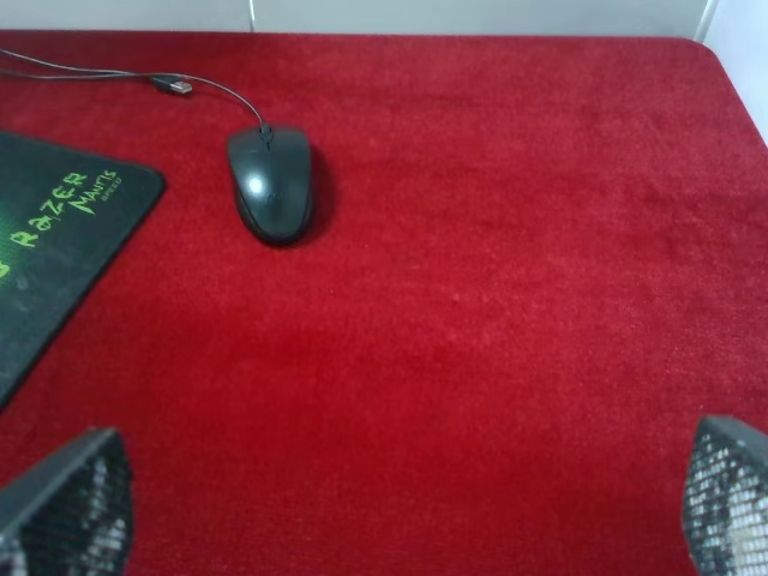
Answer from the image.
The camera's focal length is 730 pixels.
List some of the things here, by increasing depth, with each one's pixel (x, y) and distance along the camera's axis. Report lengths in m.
1. black computer mouse: [271, 168], 0.479 m
2. black mouse pad: [65, 214], 0.494 m

